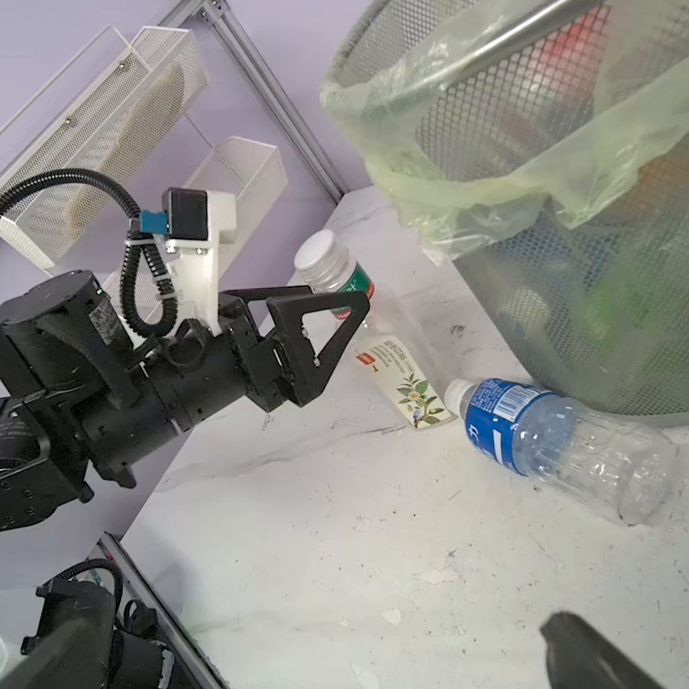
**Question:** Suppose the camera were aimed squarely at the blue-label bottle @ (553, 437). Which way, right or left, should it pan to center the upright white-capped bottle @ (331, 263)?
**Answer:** left

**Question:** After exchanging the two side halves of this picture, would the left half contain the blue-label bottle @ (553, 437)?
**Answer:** yes

